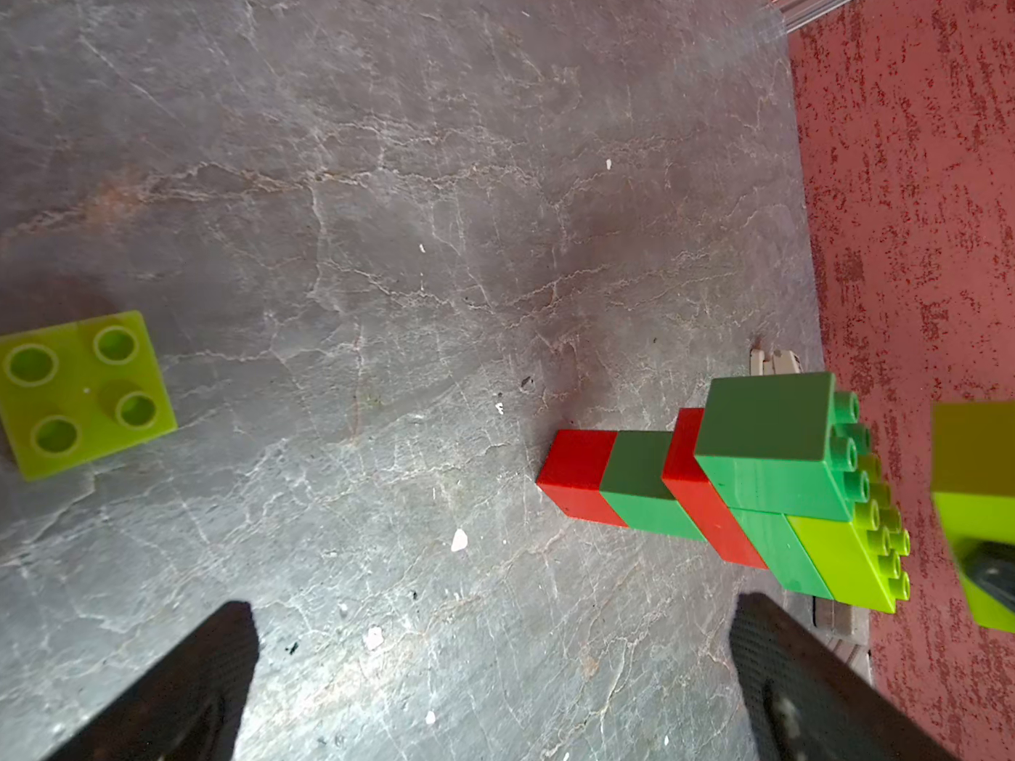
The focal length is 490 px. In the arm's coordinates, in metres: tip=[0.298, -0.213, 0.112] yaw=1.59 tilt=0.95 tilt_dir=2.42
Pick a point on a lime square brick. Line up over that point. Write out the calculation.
Lime square brick: at (76, 388)
Where the gripper would land: (294, 542)
Gap right in the picture ≈ -0.063 m
Gap up in the picture ≈ 0.043 m
Picture right, in the arm's axes = (cos(yaw), sin(yaw)) = (cos(1.59), sin(1.59)) = (-0.019, 1.000)
Picture up, in the arm's axes = (-sin(yaw), cos(yaw)) = (-1.000, -0.019)
Move = gap right × picture right + gap up × picture up = -0.063 × (-0.019, 1.000) + 0.043 × (-1.000, -0.019) = (-0.042, -0.064) m
New position = tip + move = (0.298, -0.213) + (-0.042, -0.064) = (0.256, -0.277) m
Distance to move = √((-0.042)² + (-0.064)²) = 0.077 m
Lined up before moving (within 0.02 m)? 0.077 ≥ 0.02, so no
